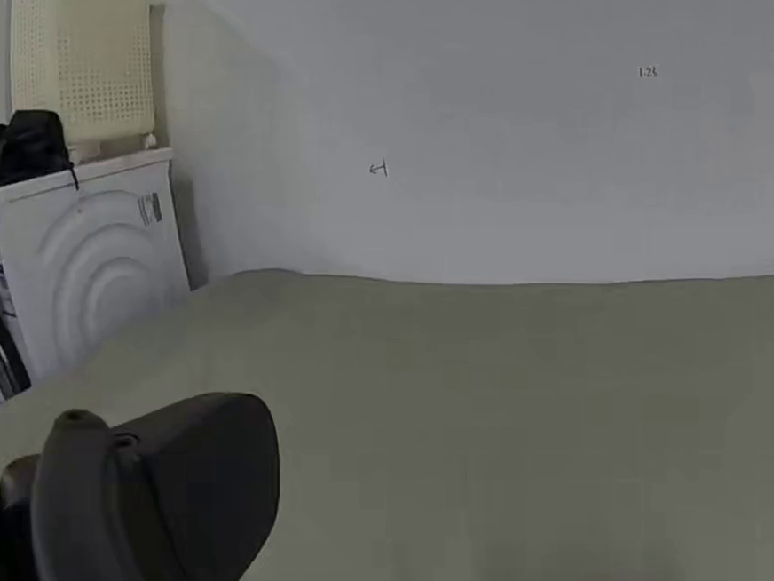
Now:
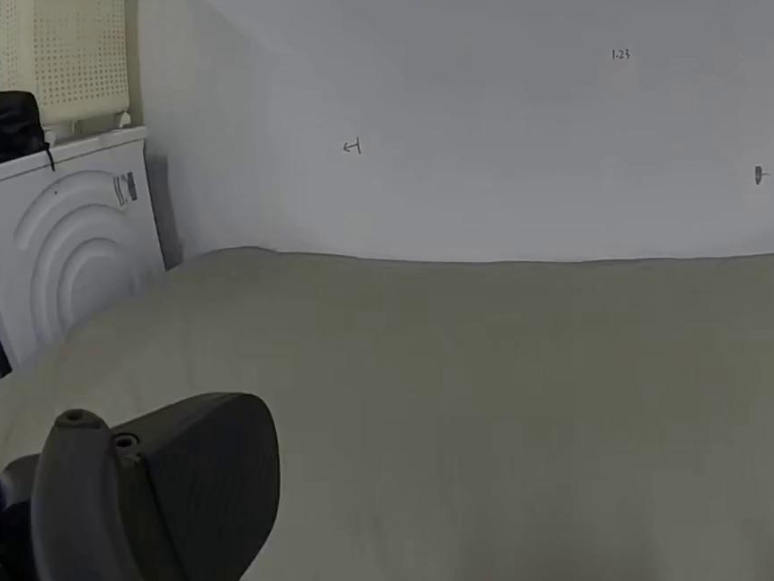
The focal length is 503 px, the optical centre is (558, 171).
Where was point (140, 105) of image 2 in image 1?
[165, 126]
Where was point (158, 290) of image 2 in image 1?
[179, 308]
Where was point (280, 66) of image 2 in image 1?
[305, 87]
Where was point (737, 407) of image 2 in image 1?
[769, 428]
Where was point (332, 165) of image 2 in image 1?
[356, 187]
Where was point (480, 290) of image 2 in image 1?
[506, 311]
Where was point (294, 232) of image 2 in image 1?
[318, 253]
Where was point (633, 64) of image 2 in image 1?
[658, 81]
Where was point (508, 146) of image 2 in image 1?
[533, 166]
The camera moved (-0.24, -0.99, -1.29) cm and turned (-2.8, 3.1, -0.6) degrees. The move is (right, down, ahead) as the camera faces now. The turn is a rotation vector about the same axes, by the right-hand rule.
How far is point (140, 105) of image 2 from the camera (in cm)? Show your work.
Match in image 1: (165, 126)
Lens distortion: too large to triangulate
Depth ≈ 112.4 cm
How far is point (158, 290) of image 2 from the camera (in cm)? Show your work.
Match in image 1: (179, 308)
Lens distortion: too large to triangulate
Depth ≈ 87.0 cm
